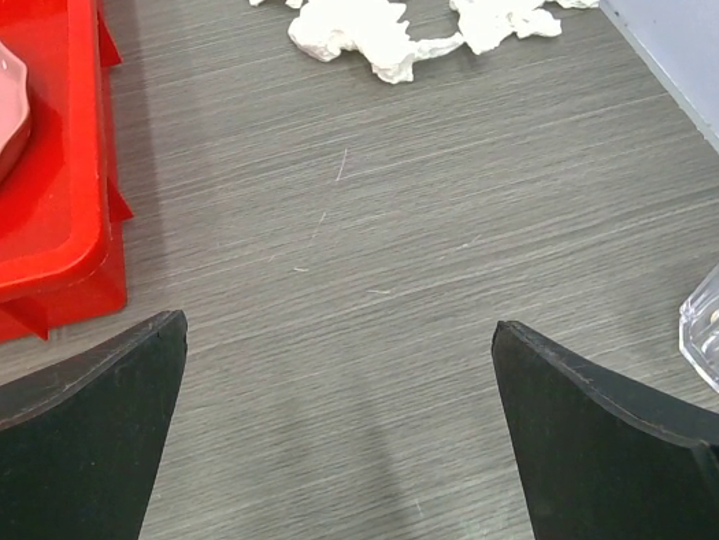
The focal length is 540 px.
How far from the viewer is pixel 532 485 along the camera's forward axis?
0.120 meters

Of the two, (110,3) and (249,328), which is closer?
(249,328)

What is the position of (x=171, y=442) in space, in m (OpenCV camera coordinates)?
(-0.094, 0.086, 0.267)

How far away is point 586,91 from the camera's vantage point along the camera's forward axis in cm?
37.7

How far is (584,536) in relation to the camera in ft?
0.311

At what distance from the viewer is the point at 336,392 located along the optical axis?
0.278 m

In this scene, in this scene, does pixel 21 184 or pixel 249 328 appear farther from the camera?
pixel 21 184

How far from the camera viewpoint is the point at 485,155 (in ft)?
1.151

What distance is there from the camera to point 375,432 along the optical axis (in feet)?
0.879

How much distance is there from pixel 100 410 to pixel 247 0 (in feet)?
1.371

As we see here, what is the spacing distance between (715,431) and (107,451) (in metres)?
0.101

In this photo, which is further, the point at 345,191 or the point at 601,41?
the point at 601,41

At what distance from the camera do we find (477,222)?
12.84 inches

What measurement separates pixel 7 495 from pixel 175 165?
308 mm

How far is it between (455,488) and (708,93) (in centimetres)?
33.2

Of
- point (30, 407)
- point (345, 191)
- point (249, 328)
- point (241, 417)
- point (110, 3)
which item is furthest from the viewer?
point (110, 3)

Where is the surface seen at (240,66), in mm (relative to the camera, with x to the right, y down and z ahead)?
(-89, -152, 396)

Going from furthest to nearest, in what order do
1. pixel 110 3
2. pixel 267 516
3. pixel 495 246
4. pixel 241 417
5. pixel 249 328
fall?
pixel 110 3 → pixel 495 246 → pixel 249 328 → pixel 241 417 → pixel 267 516

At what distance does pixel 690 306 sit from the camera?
0.926 ft

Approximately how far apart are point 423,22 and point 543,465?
0.381 metres

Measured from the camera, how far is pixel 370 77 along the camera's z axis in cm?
38.7

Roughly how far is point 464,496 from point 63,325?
0.234 meters

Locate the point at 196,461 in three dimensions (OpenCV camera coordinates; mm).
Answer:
(-81, 94, 263)
